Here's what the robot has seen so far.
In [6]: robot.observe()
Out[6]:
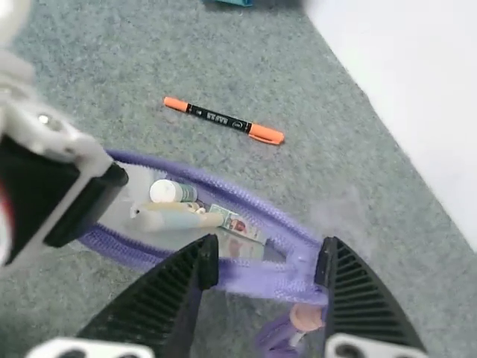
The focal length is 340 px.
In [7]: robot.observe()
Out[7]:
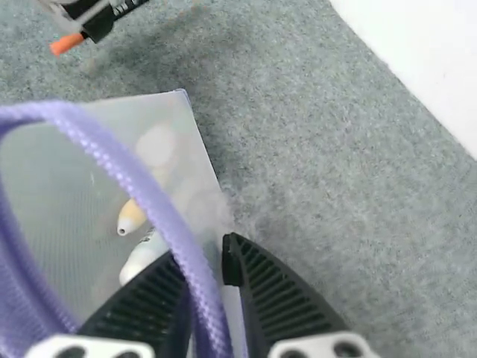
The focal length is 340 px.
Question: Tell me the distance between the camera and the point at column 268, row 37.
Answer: About 366mm.

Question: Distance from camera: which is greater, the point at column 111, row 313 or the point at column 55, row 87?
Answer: The point at column 55, row 87.

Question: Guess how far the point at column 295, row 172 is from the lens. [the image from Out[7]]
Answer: About 316mm.

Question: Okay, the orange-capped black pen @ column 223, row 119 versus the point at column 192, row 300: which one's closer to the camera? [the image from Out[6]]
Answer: The point at column 192, row 300.

